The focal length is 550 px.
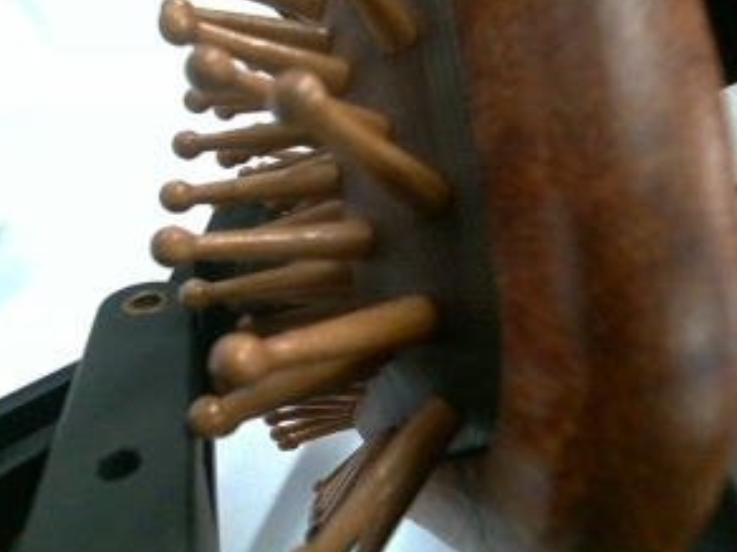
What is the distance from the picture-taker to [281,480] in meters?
0.259

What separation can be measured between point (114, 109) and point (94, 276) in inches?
4.79

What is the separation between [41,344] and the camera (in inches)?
8.85

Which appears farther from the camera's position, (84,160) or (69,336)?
(84,160)

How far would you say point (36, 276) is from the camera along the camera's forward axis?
239mm

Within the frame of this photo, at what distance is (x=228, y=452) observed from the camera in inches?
9.84

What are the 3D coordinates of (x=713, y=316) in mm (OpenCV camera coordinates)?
(28, 3, 45)

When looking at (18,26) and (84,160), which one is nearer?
(18,26)

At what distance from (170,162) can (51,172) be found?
0.070 m

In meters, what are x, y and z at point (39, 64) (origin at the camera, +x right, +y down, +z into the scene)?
(-0.129, -0.083, 0.206)

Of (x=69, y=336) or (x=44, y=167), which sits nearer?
(x=69, y=336)

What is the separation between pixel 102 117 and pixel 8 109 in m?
0.153

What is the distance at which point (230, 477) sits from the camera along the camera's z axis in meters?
0.244

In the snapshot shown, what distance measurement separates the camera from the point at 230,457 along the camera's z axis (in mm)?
249

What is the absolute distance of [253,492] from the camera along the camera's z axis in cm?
24.8

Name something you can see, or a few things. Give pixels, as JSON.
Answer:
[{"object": "bristles", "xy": [291, 235]}]

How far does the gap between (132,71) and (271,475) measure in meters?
0.268

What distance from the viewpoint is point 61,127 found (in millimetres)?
290
